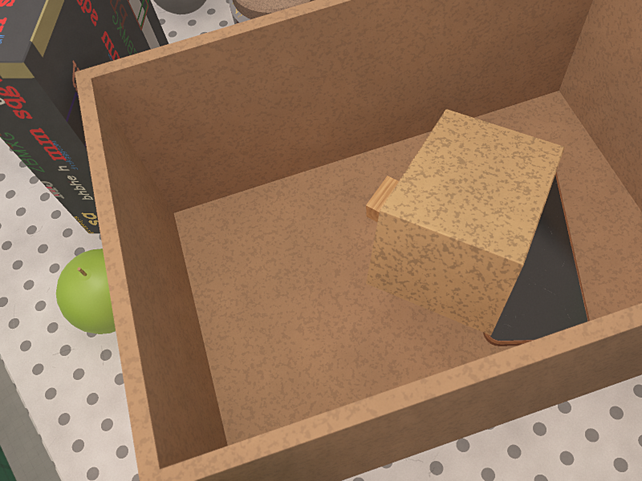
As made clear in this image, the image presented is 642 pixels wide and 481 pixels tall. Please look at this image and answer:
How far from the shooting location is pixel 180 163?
46.8 cm

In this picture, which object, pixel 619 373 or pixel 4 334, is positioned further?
pixel 4 334

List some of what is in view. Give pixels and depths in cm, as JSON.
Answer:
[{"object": "box", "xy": [463, 219], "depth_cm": 36.6}]

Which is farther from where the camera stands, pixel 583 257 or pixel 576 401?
pixel 583 257

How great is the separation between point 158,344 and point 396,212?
15.8 centimetres

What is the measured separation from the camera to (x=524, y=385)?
0.310 meters

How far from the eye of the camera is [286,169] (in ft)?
1.700

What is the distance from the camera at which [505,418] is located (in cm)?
40.0

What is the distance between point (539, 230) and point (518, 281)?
0.049m

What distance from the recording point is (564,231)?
470 mm

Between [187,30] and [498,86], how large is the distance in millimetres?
326

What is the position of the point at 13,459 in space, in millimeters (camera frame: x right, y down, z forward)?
(-624, 445, 1220)

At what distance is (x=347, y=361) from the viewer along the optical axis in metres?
0.446

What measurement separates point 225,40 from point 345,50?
87 mm

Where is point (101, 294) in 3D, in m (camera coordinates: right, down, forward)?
(-0.158, 0.039, 0.432)

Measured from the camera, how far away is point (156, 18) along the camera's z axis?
0.520m

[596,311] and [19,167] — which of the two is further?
[19,167]

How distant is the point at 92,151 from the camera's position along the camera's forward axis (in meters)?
0.347
